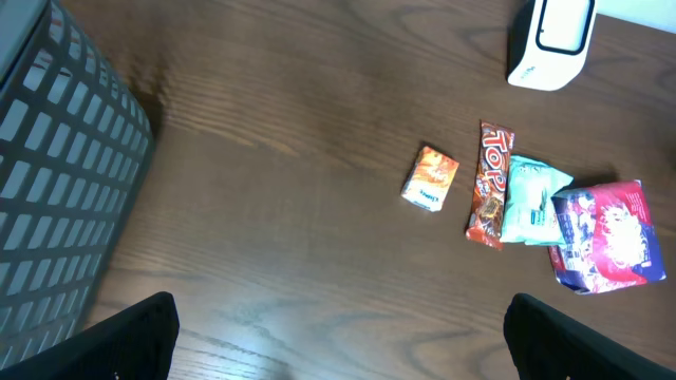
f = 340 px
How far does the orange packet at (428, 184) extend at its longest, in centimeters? around 7.7cm
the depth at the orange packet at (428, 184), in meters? around 0.457m
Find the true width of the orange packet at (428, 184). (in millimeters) around 53mm
